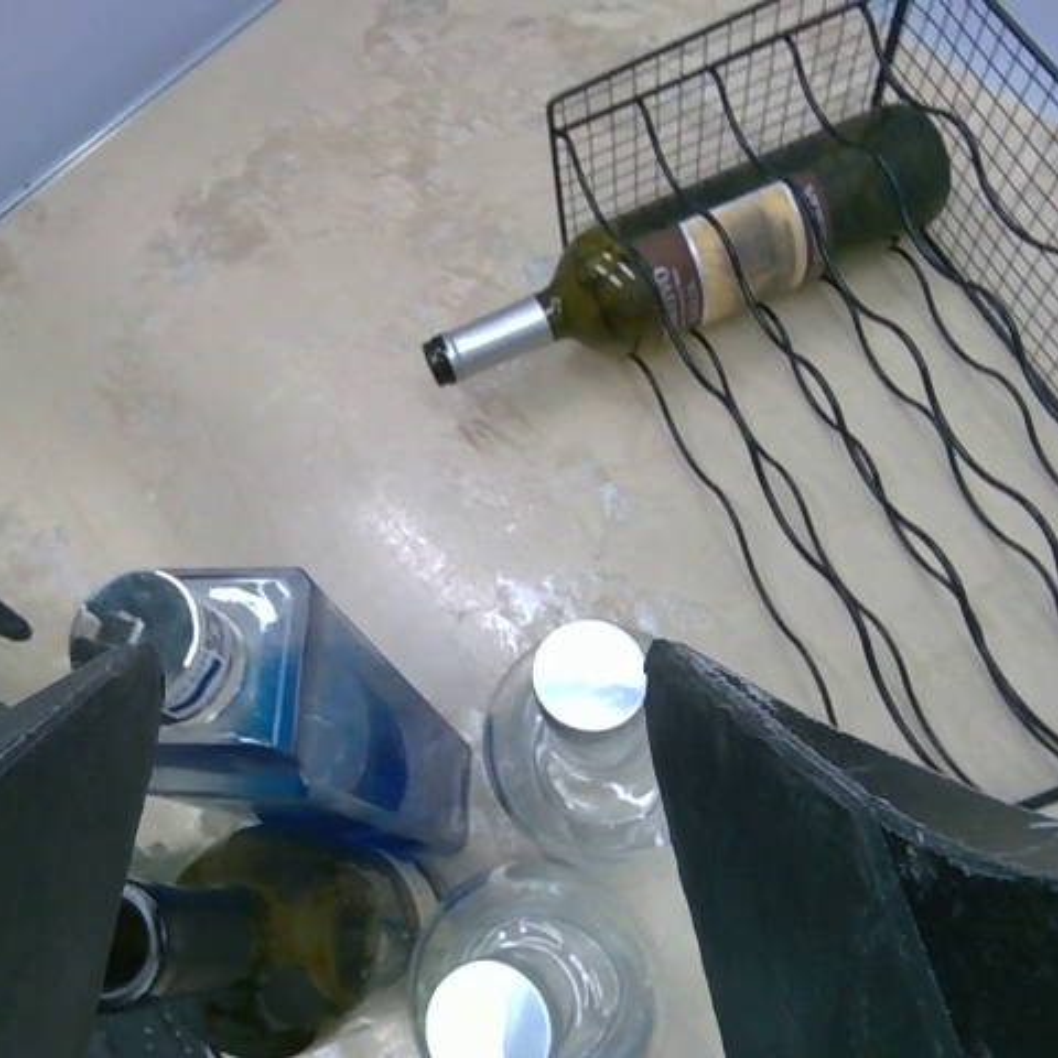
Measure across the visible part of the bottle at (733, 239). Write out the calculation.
True size ≈ 29.6 cm
Edges: (430, 369), (945, 150)
Apparent size = √((945 - 430)² + (369 - 150)²) = 560 px
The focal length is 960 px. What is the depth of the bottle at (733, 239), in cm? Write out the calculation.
Distance from the camera = focal length · true size / apparent size = 960 · 29.6 / 560 = 50.7 cm
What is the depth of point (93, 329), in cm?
67.2
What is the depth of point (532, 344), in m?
0.531
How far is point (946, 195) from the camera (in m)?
0.510
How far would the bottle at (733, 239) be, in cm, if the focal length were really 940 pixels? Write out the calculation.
Distance from the camera = focal length · true size / apparent size = 940 · 29.6 / 560 = 49.7 cm
